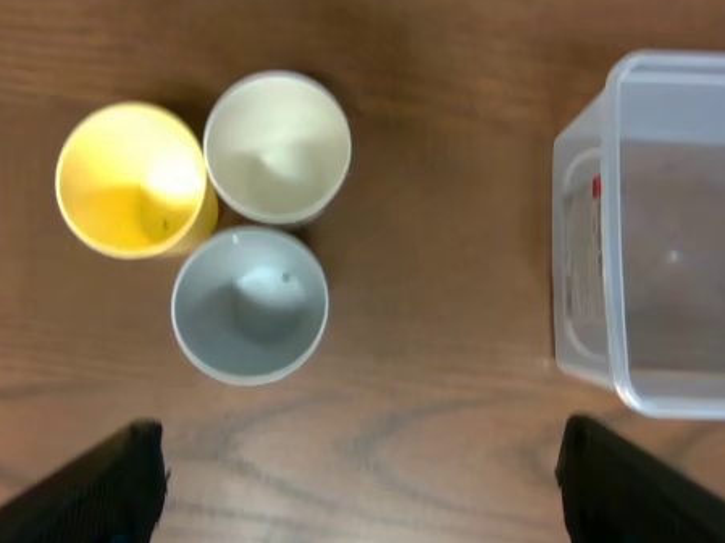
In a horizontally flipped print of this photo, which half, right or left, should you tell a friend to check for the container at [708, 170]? left
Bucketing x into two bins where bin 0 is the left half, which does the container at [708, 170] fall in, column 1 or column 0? column 1
